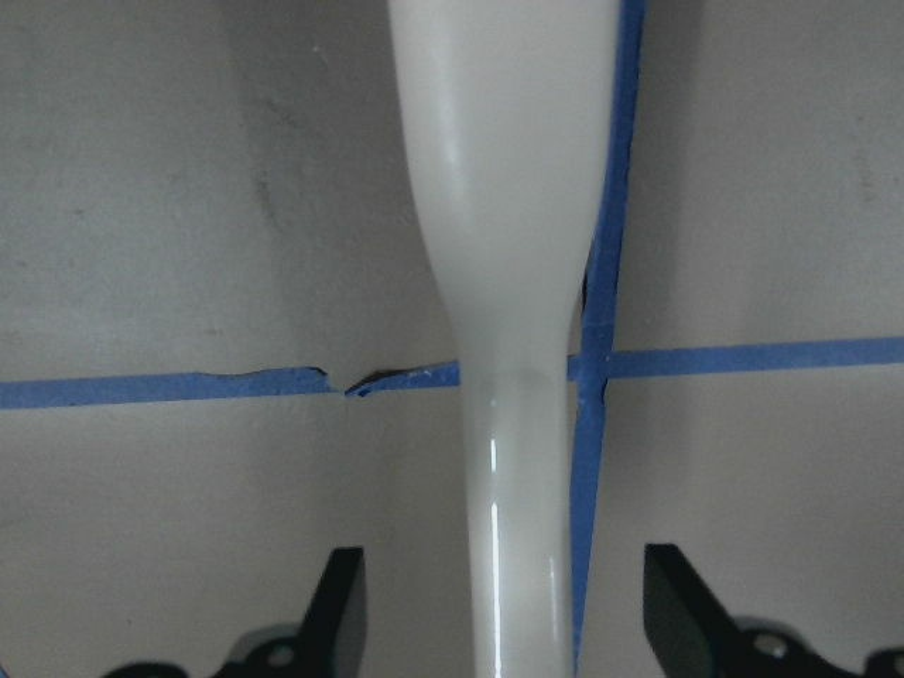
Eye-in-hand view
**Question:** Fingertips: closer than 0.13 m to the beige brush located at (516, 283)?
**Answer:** Yes

